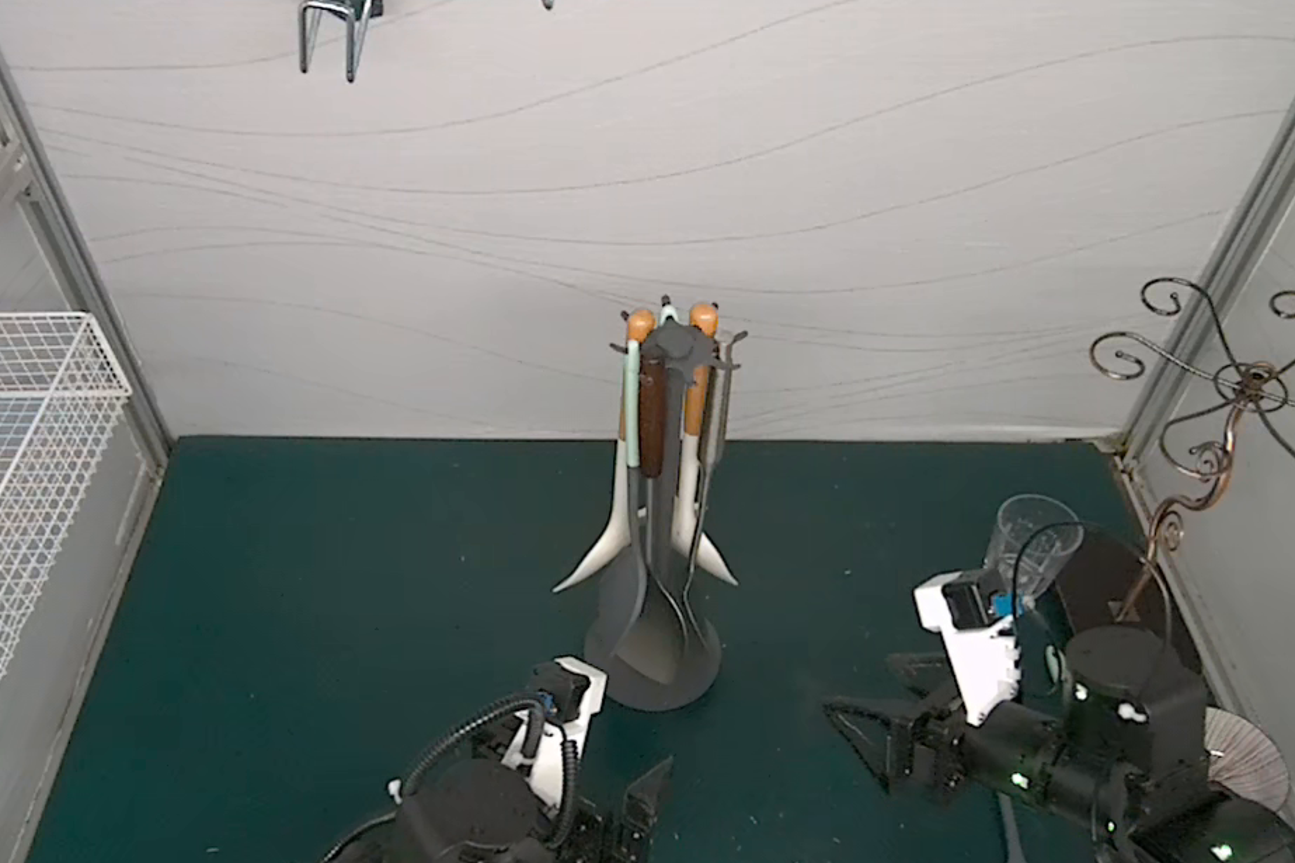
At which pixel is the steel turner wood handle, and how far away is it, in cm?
(664, 350), 73.7 cm
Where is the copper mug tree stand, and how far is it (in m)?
(1214, 423), 0.863 m
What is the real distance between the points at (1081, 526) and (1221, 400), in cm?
23.2
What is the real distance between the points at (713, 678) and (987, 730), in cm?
40.7
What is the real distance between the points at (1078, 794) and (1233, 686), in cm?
61.9
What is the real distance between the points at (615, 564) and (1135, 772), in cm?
50.1
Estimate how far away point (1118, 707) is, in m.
0.543
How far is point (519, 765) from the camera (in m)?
0.619
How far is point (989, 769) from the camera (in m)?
0.641
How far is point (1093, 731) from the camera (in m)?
0.567
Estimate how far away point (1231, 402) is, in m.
0.839
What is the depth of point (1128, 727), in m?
0.541
